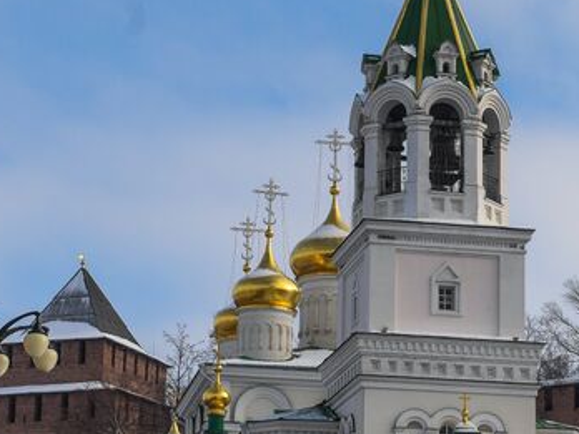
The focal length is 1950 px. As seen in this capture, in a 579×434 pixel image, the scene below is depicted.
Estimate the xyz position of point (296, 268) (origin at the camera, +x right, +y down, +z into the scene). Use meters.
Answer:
(0.26, 1.77, 66.95)

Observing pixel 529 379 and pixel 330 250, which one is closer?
pixel 529 379

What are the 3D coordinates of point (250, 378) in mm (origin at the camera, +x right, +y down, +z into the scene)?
(-1226, 5072, 61300)

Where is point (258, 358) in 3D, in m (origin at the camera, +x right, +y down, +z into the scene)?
(-1.01, 4.67, 64.46)

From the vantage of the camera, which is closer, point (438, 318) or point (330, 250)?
point (438, 318)

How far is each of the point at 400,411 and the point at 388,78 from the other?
30.4ft

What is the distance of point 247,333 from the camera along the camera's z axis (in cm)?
6495

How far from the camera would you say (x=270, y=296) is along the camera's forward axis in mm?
65363

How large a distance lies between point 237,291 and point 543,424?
1625cm

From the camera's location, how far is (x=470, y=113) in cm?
5266

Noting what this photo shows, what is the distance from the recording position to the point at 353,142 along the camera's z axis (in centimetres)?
5521

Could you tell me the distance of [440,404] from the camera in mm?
50768

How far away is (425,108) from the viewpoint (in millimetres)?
52529

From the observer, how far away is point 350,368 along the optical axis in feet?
170

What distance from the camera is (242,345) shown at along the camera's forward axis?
64764 mm

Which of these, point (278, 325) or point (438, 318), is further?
point (278, 325)

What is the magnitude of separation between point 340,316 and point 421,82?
7.67 m

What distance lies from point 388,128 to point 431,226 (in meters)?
3.43

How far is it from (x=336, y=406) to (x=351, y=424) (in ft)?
6.76

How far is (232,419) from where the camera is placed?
61027 millimetres

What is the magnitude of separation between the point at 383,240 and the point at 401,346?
2914 millimetres
